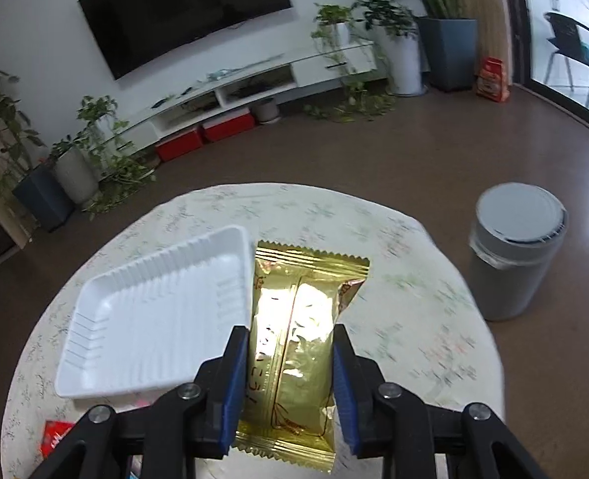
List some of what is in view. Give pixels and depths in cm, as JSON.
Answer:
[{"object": "gold foil packet", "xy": [294, 335], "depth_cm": 10.9}]

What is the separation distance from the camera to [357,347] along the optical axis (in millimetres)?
251

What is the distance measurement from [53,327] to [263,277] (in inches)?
19.58

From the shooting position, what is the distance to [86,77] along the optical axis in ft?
5.250

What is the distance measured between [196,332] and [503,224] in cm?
57.0

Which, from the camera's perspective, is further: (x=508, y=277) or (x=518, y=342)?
(x=518, y=342)

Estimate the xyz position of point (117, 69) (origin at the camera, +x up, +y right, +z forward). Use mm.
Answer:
(1222, -1228, 1642)

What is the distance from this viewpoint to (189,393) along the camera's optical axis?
0.072 metres

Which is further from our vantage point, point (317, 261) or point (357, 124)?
point (357, 124)

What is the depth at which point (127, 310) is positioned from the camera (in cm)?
36.3

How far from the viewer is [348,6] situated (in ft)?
5.294

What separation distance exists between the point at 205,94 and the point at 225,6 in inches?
25.65

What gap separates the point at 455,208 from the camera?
101.2 centimetres

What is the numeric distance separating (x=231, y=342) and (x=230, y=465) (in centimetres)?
18.2

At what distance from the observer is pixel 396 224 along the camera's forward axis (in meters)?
0.344

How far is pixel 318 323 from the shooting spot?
0.365 feet

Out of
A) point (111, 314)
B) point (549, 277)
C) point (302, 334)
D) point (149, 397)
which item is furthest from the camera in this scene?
point (549, 277)

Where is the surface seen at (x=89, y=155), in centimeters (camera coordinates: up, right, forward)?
(59.3, -138.1, 166.8)
